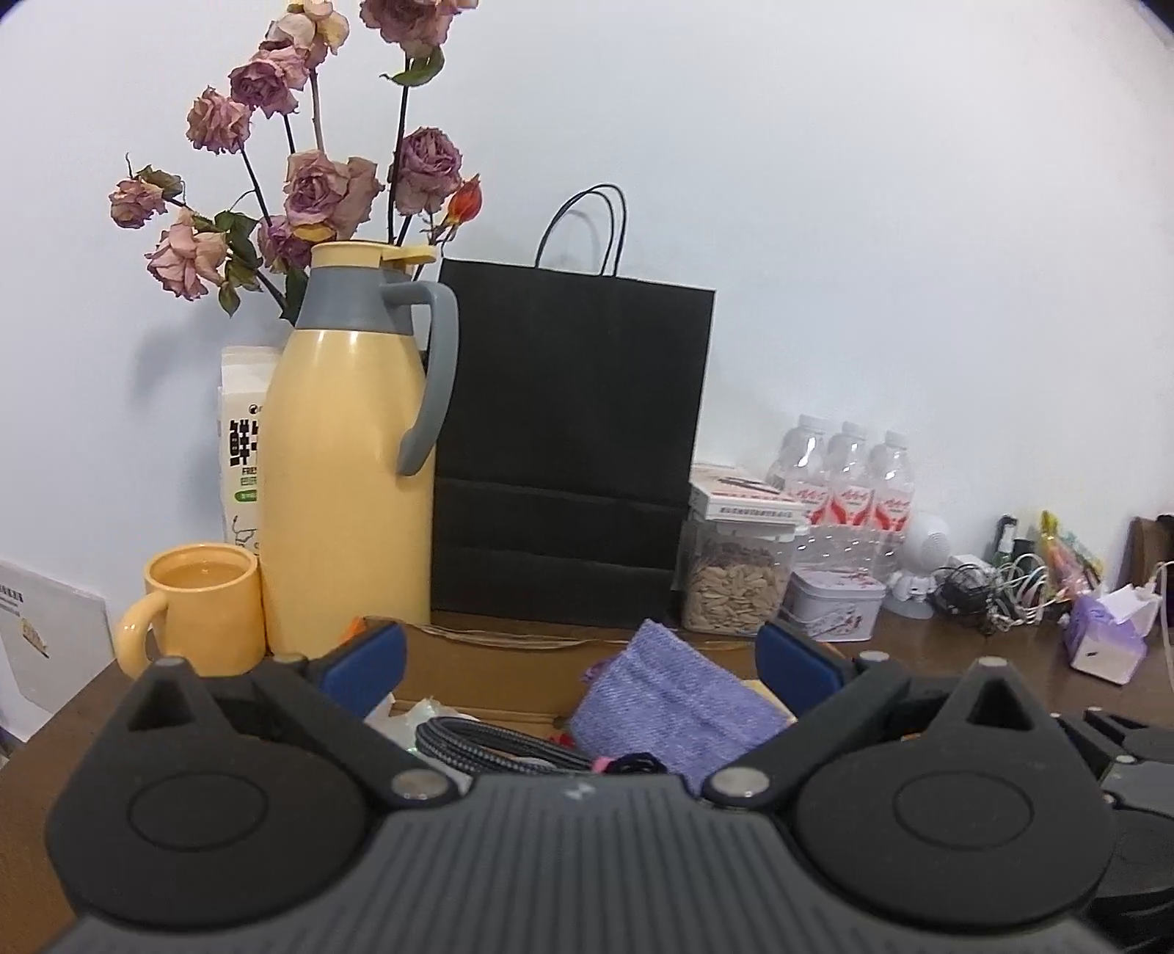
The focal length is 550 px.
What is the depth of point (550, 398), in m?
0.487
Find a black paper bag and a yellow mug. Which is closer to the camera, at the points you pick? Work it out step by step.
Black paper bag: pixel (564, 448), depth: about 49.5 cm
Yellow mug: pixel (202, 604), depth: about 30.7 cm
Compare the depths: 30.7 < 49.5
Closer to the camera: yellow mug
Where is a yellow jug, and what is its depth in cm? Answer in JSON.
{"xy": [352, 419], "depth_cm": 33.4}
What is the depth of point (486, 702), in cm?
35.2
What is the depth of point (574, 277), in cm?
47.0
